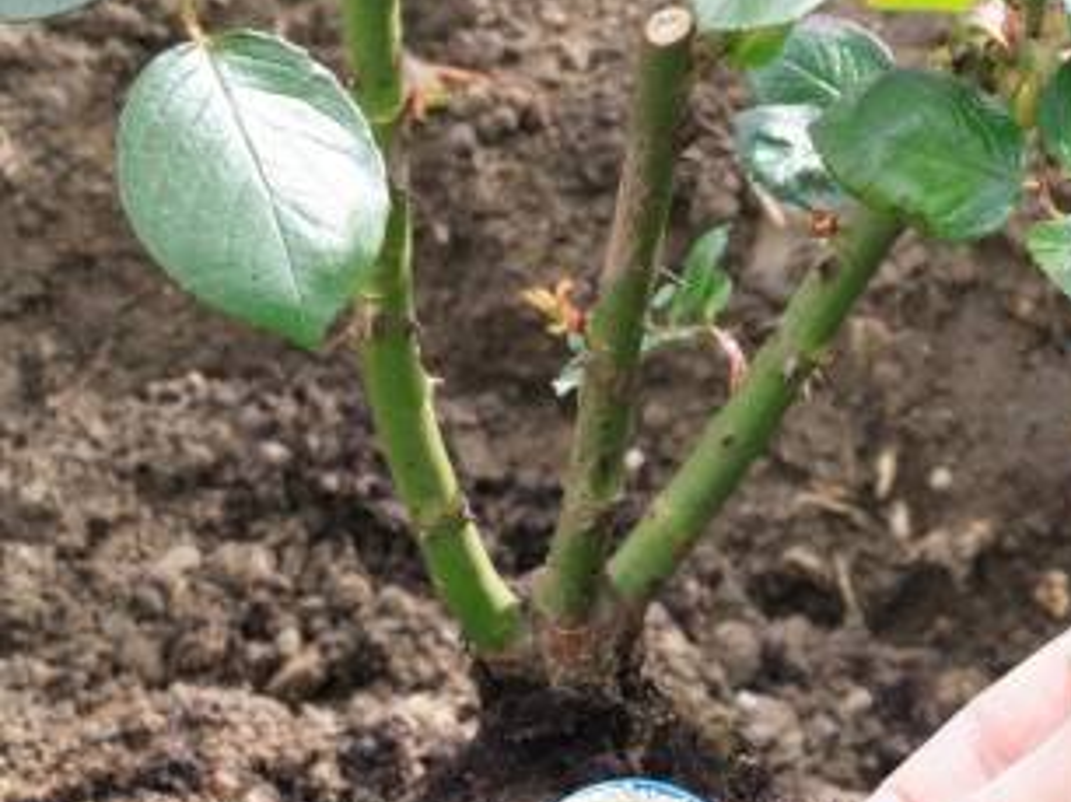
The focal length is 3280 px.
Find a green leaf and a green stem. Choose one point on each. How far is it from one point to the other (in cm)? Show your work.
Green leaf: pixel (253, 180), depth: about 58.8 cm
Green stem: pixel (397, 323), depth: about 75.4 cm
Difference in the image plane: about 1.9 cm
Depth difference = 75.4 - 58.8 = 16.6 cm
Straight-line distance = sqrt(difference in the image plane^2 + depth difference^2) = sqrt(1.9^2 + 16.6^2) = 16.7 cm
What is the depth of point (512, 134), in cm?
102.0
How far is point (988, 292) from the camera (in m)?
1.022
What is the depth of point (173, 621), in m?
0.947
